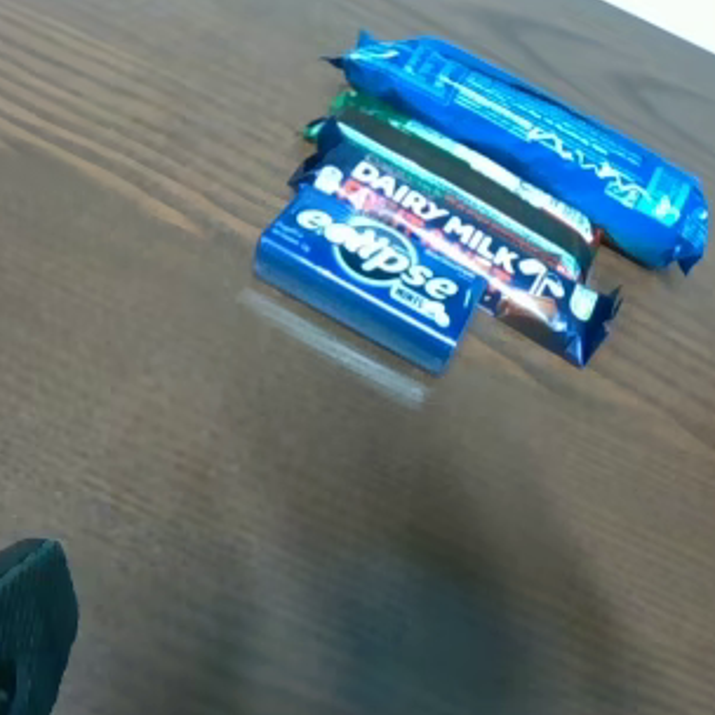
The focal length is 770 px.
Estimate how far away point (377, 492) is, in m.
0.241
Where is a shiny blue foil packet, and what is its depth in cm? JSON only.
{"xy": [424, 76], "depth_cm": 33.1}
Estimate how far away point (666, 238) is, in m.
0.328
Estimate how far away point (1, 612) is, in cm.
8.1
